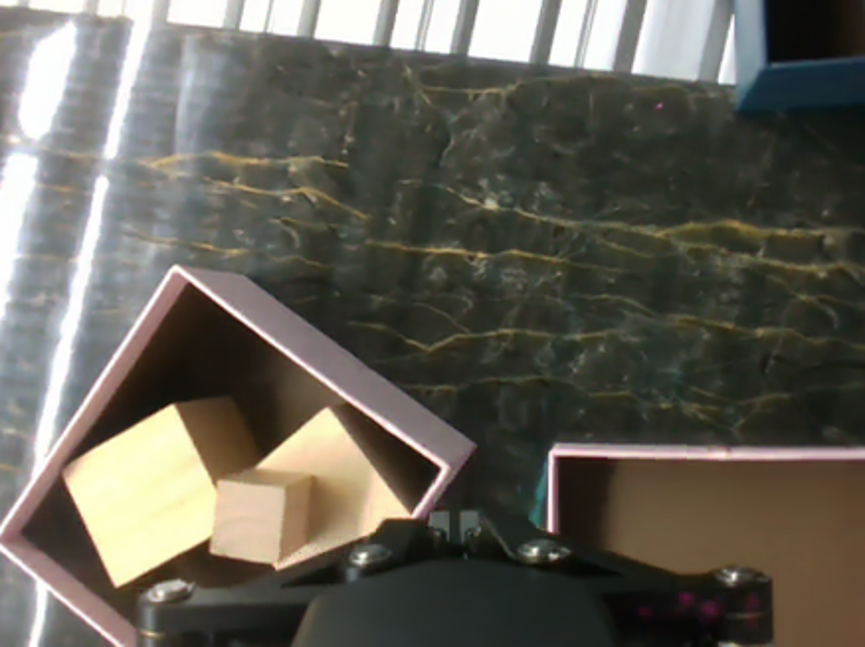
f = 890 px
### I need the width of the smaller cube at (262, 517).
~3.8 centimetres.

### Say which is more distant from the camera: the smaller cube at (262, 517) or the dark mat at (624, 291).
The dark mat.

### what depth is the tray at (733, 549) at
~40.7 centimetres.

